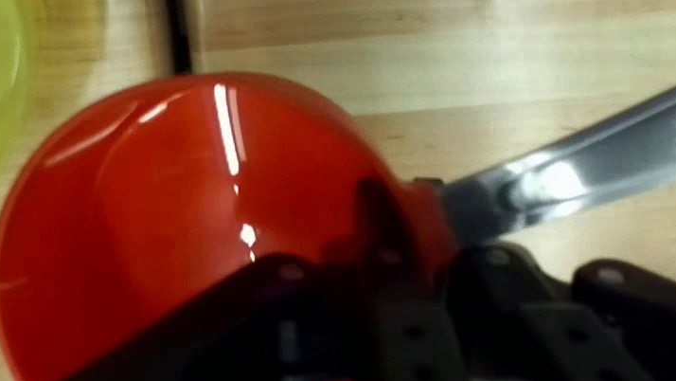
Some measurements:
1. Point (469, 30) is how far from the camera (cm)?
roughly 23.1 centimeters
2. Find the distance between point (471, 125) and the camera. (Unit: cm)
roughly 24.3 centimeters
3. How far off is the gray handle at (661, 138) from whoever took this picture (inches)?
roughly 5.9 inches
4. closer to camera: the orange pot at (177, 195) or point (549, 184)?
point (549, 184)
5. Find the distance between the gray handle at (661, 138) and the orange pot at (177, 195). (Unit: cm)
roughly 11.4 centimeters
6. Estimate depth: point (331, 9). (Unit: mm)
roughly 224 millimeters
